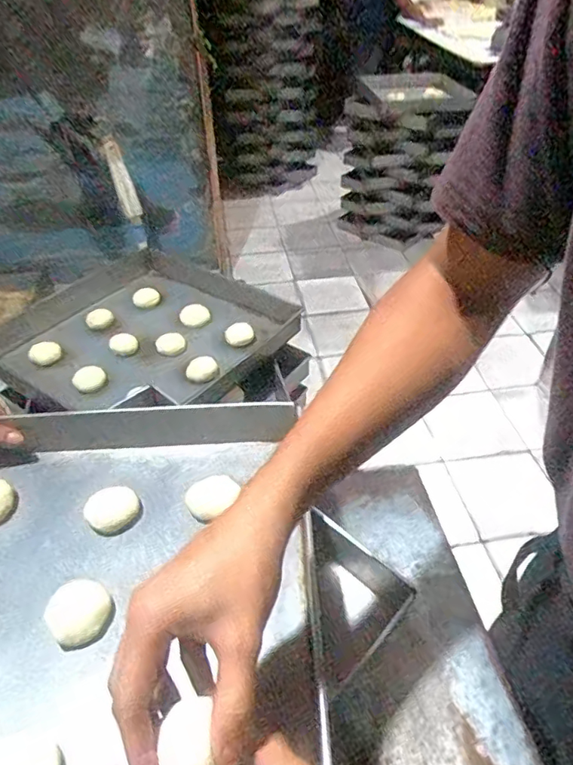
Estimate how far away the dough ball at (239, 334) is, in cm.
105.0
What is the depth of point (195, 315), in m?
1.103
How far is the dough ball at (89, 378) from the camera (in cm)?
96.1
